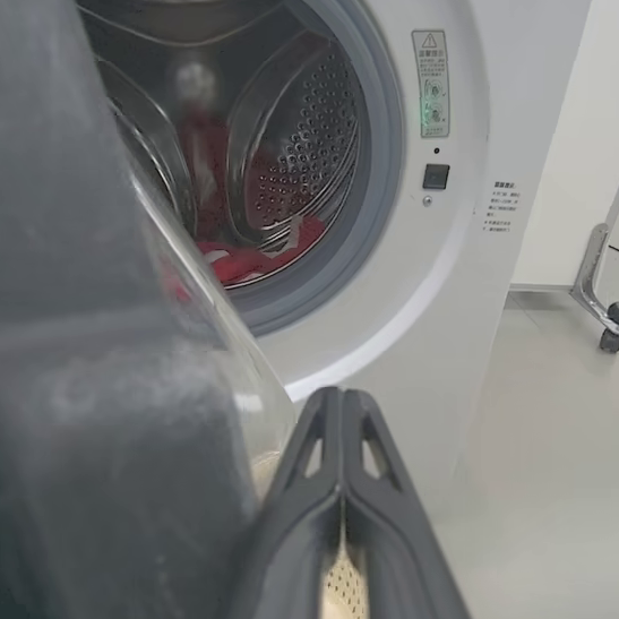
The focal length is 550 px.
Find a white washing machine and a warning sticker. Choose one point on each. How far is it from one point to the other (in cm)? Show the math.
White washing machine: at (299, 135), depth ≈ 69.8 cm
Warning sticker: at (429, 39), depth ≈ 39.7 cm
Difference across the image ≈ 12.6 cm
Depth difference = 69.8 - 39.7 = 30.1 cm
Straight-line distance = sqrt(difference across the image^2 + depth difference^2) = sqrt(12.6^2 + 30.1^2) = 32.6 cm
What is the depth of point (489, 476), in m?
0.79
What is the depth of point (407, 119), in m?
0.43
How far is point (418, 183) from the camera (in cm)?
45.9
